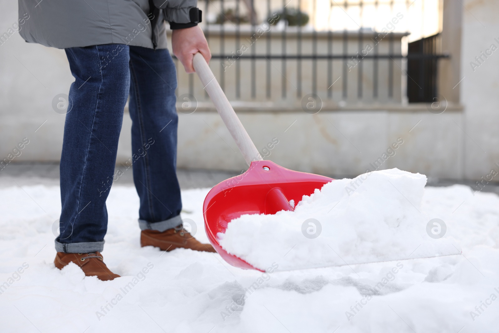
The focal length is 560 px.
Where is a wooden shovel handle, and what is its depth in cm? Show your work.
Pixel: (225, 110)
Endpoints: (194, 54), (254, 160)
Size in the image = √((254 - 194)² + (160 - 54)²) = 122 px
Real size ≈ 35.3 cm
Distance = focal length × real size / size in the image = 560 × 35.3 / 122 = 162.0 cm
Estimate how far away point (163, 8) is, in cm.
171.2
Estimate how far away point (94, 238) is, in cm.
159.3
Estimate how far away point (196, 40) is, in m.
1.736
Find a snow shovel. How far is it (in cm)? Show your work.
Pixel: (255, 180)
Endpoints: (193, 63), (341, 264)
Size in the image = √((341 - 193)² + (264 - 63)²) = 250 px
Real size ≈ 70.4 cm
Distance = focal length × real size / size in the image = 560 × 70.4 / 250 = 157.7 cm
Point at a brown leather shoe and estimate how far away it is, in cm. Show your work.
Pixel: (172, 240)
Endpoints: (140, 235), (214, 248)
Size in the image = √((214 - 140)² + (248 - 235)²) = 75 px
Real size ≈ 25.4 cm
Distance = focal length × real size / size in the image = 560 × 25.4 / 75 = 189.7 cm
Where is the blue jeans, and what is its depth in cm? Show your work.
Pixel: (103, 137)
Endpoints: (100, 250), (130, 47)
Size in the image = √((130 - 100)² + (250 - 47)²) = 205 px
Real size ≈ 57.9 cm
Distance = focal length × real size / size in the image = 560 × 57.9 / 205 = 158.2 cm
